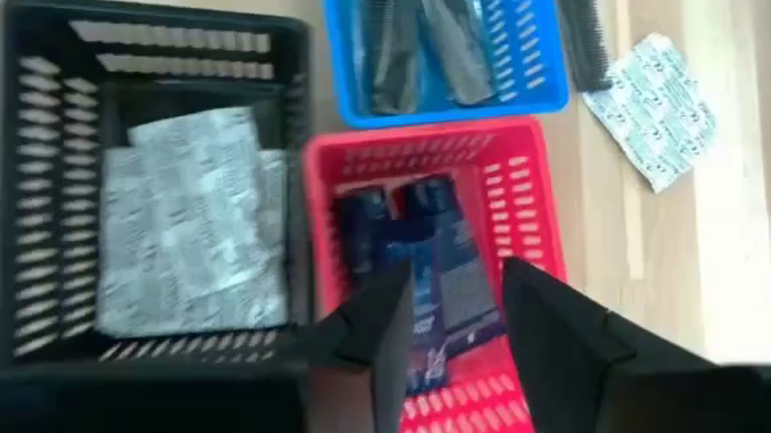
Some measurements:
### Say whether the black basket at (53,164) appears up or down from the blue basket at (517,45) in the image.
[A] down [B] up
A

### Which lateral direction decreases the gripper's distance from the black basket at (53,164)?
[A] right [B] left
B

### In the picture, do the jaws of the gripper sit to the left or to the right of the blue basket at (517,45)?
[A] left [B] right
A

